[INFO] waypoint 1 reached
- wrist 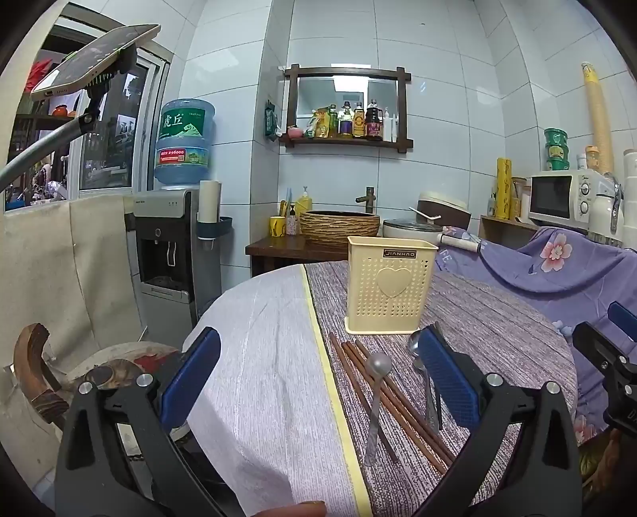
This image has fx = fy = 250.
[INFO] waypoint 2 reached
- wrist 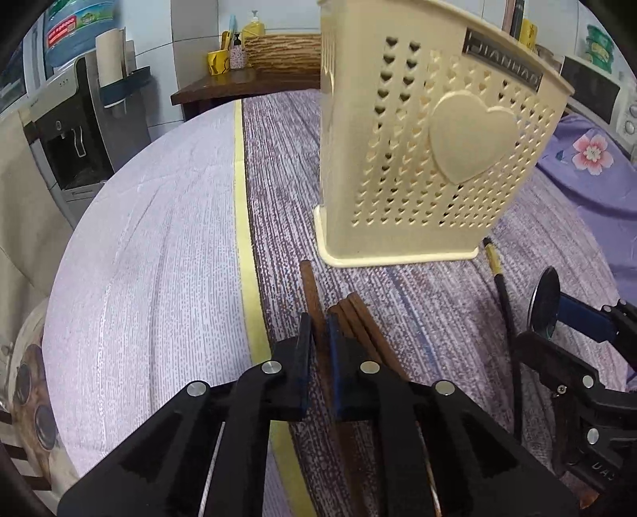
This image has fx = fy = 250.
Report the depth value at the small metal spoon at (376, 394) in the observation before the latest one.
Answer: 9.8 in.
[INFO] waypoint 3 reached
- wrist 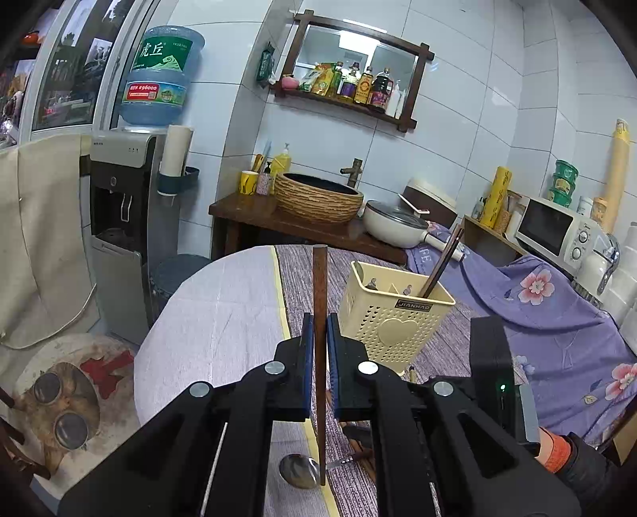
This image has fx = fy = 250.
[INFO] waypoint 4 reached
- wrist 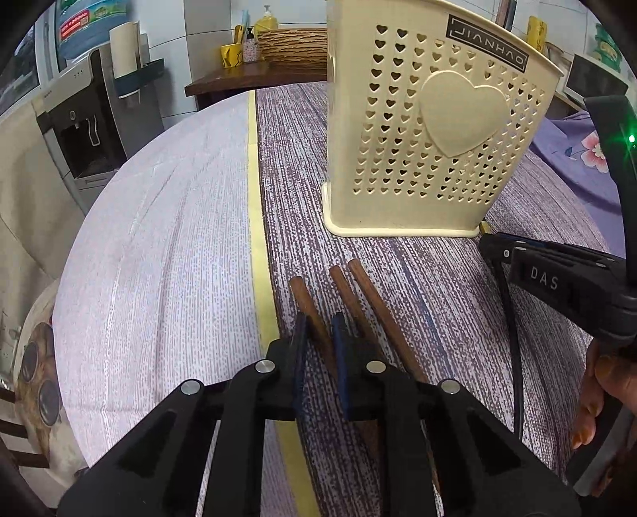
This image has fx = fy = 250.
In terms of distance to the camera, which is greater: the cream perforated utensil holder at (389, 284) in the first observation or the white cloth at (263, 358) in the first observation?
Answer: The cream perforated utensil holder.
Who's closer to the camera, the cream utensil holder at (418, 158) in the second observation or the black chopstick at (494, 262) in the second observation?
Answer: The cream utensil holder.
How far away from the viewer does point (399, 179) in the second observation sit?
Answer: 4.4 in.
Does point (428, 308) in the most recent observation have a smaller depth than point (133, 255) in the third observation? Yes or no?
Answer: Yes.
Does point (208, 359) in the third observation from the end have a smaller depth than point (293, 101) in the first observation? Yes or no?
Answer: Yes.
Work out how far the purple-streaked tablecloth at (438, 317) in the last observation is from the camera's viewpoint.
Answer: 5.2 in.
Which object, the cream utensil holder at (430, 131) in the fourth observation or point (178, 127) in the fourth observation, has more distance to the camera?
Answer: Point (178, 127) in the fourth observation.
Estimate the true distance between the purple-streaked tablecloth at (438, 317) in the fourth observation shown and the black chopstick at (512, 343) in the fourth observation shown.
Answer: 2.5 in.
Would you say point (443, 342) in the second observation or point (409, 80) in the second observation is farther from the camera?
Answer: Point (443, 342) in the second observation.
